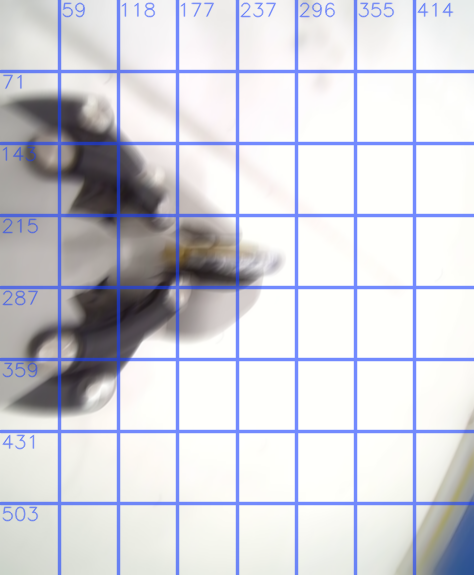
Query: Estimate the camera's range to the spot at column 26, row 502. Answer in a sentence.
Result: It's about 0.14 m away.
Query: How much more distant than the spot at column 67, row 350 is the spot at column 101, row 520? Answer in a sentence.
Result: It's 0.09 m farther away.
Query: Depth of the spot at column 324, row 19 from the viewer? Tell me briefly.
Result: 0.15 m or so.
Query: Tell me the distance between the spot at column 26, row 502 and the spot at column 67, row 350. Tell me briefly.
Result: approx 0.15 m
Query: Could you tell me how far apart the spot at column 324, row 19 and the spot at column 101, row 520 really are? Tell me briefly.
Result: About 0.34 m apart.
